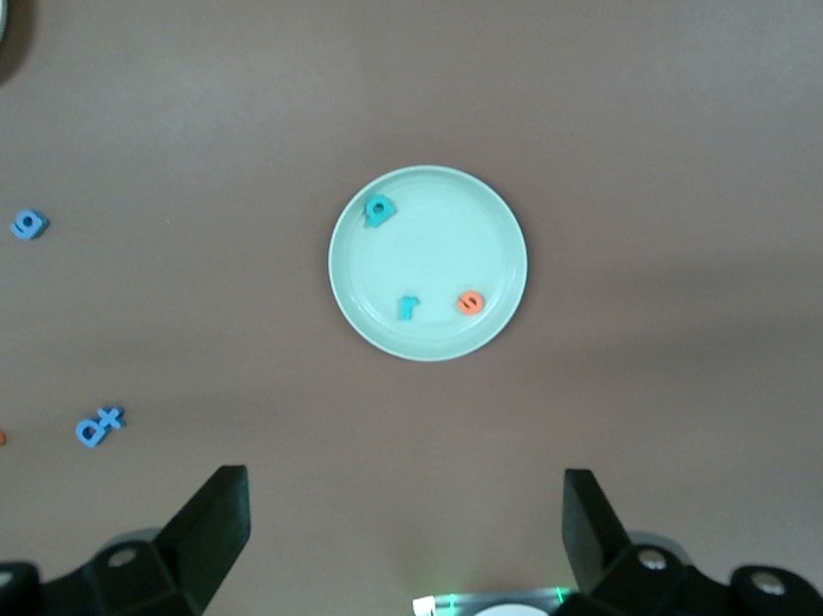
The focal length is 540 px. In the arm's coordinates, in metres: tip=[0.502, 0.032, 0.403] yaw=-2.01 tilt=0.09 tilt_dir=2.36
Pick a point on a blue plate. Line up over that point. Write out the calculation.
Blue plate: pixel (426, 238)
Going straight down, the gripper lands at: (444, 265)
Error right in the picture ≈ -0.019 m
Error up in the picture ≈ 0.028 m
Picture right, in the arm's axes = (cos(yaw), sin(yaw)) = (cos(-2.01), sin(-2.01)) = (-0.425, -0.905)
Picture up, in the arm's axes = (-sin(yaw), cos(yaw)) = (0.905, -0.425)
Move = error right × picture right + error up × picture up = -0.019 × (-0.425, -0.905) + 0.028 × (0.905, -0.425) = (0.033, 0.005) m
New position = tip + move = (0.502, 0.032) + (0.033, 0.005) = (0.535, 0.037) m
Length of the move = √(0.033² + 0.005²) = 0.033 m
Lined up before moving (within 0.02 m)? 0.033 ≥ 0.02, so no
